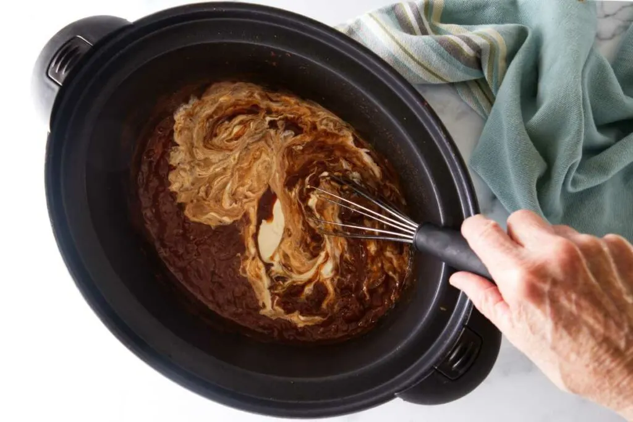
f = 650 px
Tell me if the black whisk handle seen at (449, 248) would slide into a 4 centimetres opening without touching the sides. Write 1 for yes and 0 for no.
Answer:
1
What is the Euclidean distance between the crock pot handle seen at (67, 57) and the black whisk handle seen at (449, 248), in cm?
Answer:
Around 27.9 centimetres.
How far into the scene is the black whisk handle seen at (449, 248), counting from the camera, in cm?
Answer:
Around 39.7 centimetres.
